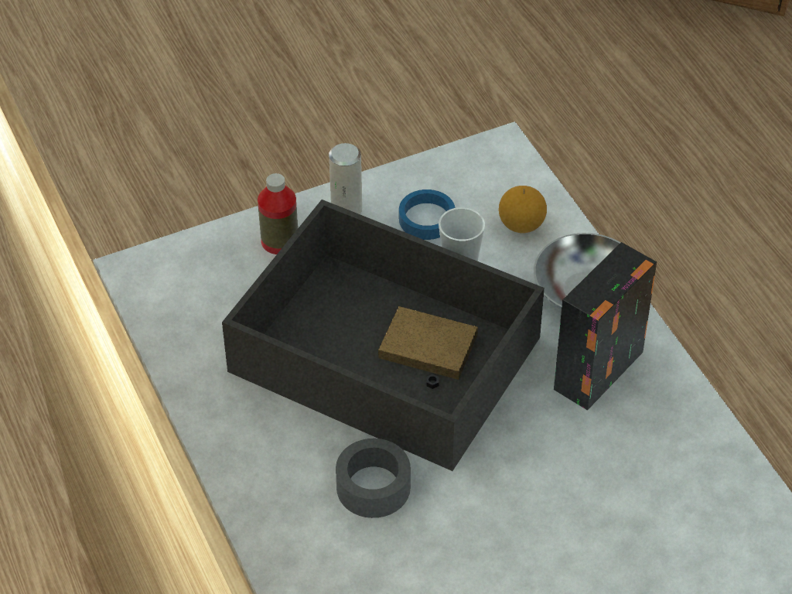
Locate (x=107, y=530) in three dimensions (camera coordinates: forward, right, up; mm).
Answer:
(2954, -467, -378)

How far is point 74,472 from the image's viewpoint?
3.17 metres

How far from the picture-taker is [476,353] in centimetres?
288.5

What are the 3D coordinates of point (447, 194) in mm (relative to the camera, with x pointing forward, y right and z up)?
(3125, 88, 176)

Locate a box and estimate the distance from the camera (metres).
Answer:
(428,343), 2.872 metres

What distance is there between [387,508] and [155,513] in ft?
1.54

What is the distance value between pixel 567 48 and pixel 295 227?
169.0cm

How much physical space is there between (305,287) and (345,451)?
0.38 metres

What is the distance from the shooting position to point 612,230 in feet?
13.45

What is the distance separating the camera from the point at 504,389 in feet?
9.29

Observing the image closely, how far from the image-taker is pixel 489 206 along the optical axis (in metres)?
3.10

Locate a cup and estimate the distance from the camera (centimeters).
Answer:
(462, 231), 298.2 centimeters

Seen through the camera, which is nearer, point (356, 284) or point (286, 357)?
point (286, 357)

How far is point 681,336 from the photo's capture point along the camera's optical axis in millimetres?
3892

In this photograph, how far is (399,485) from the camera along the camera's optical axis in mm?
2661

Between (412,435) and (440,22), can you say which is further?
(440,22)

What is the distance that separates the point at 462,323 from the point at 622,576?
0.51 meters

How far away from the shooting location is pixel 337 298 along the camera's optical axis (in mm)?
2964

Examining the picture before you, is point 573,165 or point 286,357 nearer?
point 286,357
